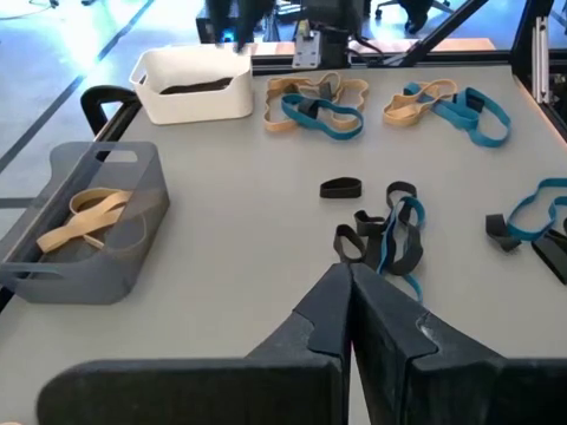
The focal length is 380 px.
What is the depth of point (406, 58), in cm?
75.4
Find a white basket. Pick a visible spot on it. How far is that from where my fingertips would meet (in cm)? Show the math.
Where the fingertips would meet: at (348, 283), depth ≈ 11.0 cm
White basket: at (176, 65), depth ≈ 72.2 cm
Ahead = object depth − fingertip depth = 72.2 − 11.0 = 61.2 cm
Right of the fingertips ≈ -26.9 cm
Down from the fingertips ≈ -30.5 cm
Straight-line distance = √(ahead² + right² + down²) = √(61.2² + (-26.9)² + (-30.5)²) = 73.5 cm
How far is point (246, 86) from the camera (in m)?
0.634
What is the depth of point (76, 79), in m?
2.711
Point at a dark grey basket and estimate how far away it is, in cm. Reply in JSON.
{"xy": [79, 275], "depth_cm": 36.4}
